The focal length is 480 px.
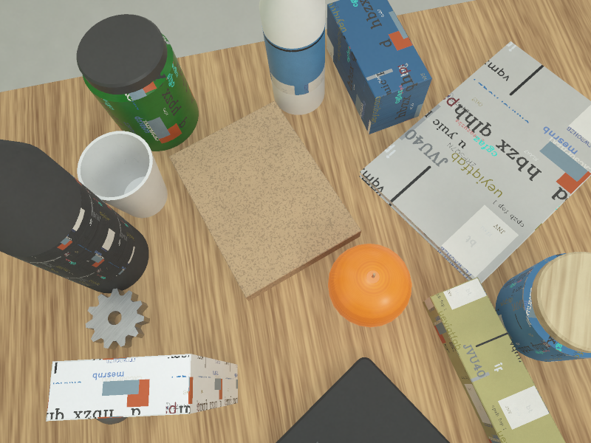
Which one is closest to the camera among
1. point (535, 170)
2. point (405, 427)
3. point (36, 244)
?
point (36, 244)

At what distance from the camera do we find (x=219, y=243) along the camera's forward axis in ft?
1.581

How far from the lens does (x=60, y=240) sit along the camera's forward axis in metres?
0.352

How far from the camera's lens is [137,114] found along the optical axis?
18.32 inches

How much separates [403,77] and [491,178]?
0.141 m

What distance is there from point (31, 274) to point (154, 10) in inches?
50.59

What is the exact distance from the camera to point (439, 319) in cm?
43.6

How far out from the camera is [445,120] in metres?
0.523

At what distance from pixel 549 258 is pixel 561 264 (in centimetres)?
2.2

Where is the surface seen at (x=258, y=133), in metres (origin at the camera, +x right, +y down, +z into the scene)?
(-0.041, -0.097, 0.521)

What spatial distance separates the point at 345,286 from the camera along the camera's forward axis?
41.7cm

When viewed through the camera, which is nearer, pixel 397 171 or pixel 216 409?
pixel 216 409

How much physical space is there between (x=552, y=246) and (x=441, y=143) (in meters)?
0.154

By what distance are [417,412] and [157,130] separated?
376mm

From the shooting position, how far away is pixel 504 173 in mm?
499

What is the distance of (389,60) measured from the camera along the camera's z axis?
48.1 centimetres

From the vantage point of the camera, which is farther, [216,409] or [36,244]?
[216,409]

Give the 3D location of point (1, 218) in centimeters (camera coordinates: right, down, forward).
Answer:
(-18.9, -0.2, 30.5)

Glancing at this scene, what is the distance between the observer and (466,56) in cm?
56.3

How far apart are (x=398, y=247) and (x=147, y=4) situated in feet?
4.654

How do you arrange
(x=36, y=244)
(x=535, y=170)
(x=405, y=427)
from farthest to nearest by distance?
1. (x=535, y=170)
2. (x=405, y=427)
3. (x=36, y=244)

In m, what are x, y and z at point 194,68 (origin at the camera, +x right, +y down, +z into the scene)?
(-0.123, -0.187, 0.578)
